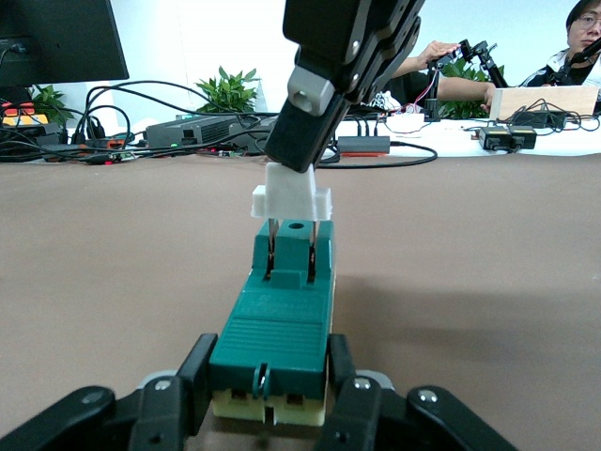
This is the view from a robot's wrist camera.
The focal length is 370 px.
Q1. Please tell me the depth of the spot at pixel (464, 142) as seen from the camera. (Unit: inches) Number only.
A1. 30.2

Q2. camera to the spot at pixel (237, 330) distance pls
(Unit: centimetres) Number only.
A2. 15.0

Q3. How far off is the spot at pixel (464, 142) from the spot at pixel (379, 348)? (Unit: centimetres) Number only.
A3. 70.4

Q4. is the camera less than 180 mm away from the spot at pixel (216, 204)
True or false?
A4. False

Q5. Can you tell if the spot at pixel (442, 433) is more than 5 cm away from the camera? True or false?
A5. True

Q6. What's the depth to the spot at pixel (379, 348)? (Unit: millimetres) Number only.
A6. 181

